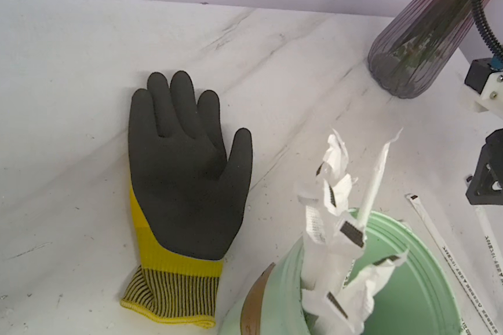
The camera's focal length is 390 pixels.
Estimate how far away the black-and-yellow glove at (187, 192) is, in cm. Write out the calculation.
True size ≈ 22.2 cm
Opposite edges: (183, 322), (192, 85)
Apparent size = √((192 - 183)² + (322 - 85)²) = 237 px
Depth = focal length · true size / apparent size = 390 · 22.2 / 237 = 36.5 cm
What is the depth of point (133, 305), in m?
0.296
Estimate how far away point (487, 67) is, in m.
0.397
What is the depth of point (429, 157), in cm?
54.9
